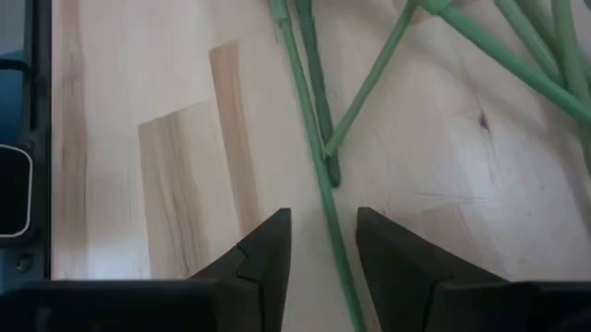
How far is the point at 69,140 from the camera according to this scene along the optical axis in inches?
5.37

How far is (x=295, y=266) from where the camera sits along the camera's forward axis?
0.10 metres

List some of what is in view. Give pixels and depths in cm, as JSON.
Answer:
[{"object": "stem", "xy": [319, 166], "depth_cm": 10.7}]

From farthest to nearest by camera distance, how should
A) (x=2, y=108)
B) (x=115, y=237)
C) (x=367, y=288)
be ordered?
(x=2, y=108) → (x=115, y=237) → (x=367, y=288)

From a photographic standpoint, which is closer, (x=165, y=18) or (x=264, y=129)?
(x=264, y=129)

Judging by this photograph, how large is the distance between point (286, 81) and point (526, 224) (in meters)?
0.10

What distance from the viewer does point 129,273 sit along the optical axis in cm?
11.5

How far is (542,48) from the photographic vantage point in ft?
0.33

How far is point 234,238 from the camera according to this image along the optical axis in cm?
10.8

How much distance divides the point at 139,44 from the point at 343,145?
0.11 meters

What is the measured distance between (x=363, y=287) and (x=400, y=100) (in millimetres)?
67

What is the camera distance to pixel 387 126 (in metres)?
0.11

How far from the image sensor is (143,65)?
135 mm

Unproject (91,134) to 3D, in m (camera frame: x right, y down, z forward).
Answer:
(-0.092, -0.015, 0.134)

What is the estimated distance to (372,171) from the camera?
0.10 m

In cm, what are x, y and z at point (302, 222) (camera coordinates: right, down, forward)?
(0.2, 2.0, 10.6)

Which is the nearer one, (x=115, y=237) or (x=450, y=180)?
(x=450, y=180)

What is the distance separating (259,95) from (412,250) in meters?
0.08
